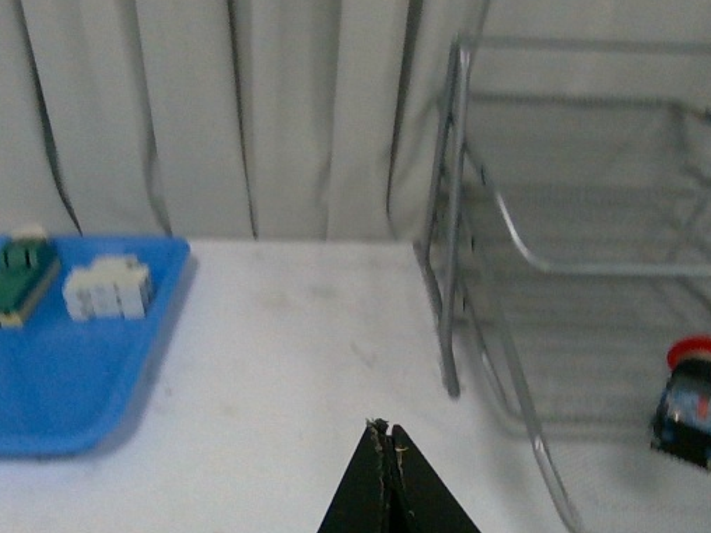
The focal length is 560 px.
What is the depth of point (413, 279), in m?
0.649
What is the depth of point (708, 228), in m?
0.574
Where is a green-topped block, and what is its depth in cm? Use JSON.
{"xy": [14, 280], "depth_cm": 55.9}
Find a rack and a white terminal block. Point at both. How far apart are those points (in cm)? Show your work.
Rack: at (449, 242), depth ≈ 47.8 cm
White terminal block: at (108, 286), depth ≈ 53.7 cm
Offset in the image plane ≈ 31.7 cm
Depth offset = 53.7 - 47.8 = 5.9 cm
Distance = √(offset in the image plane² + depth offset²) = √(31.7² + 5.9²) = 32.2 cm
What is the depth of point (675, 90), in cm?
60.2
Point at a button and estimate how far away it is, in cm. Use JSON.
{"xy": [699, 406], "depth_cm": 29.9}
